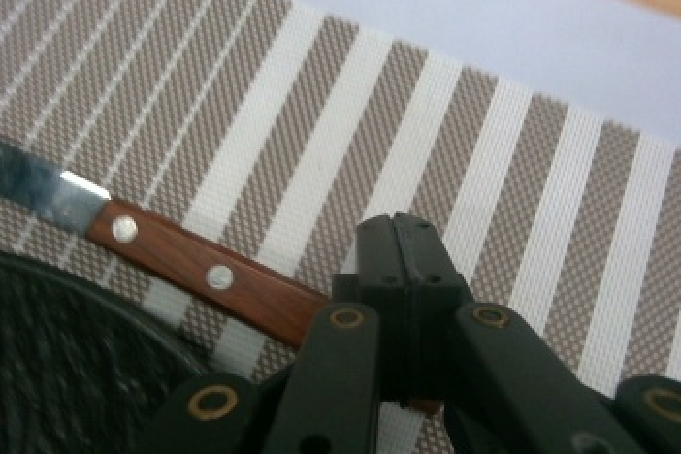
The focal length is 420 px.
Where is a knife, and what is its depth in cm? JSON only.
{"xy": [237, 286], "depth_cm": 10.1}
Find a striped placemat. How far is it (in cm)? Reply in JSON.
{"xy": [251, 113], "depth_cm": 12.3}
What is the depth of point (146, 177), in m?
0.118
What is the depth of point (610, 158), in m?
0.124
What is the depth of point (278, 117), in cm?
12.3
